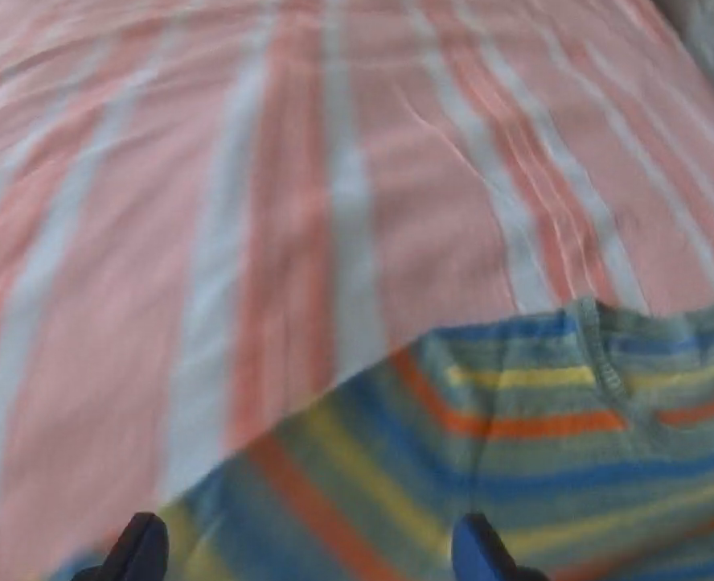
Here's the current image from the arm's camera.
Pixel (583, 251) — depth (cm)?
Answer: 29.9cm
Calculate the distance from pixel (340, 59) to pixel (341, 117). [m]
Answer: 0.115m
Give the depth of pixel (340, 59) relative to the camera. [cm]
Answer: 43.6cm
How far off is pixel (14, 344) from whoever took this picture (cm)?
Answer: 21.1cm
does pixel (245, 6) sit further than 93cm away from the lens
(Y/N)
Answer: N
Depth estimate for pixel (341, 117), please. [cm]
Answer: 36.2cm
